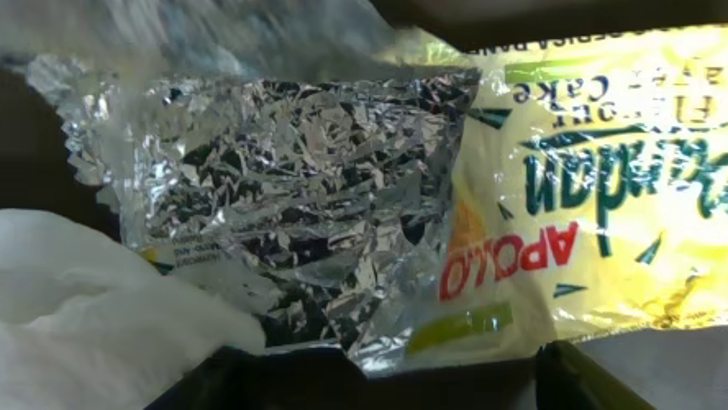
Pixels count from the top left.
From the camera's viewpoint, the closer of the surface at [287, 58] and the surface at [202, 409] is the surface at [202, 409].
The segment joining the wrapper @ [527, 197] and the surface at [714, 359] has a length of 0.054 metres.
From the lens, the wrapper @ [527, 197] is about 0.089 metres away.
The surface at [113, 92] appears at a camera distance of 0.092 metres.
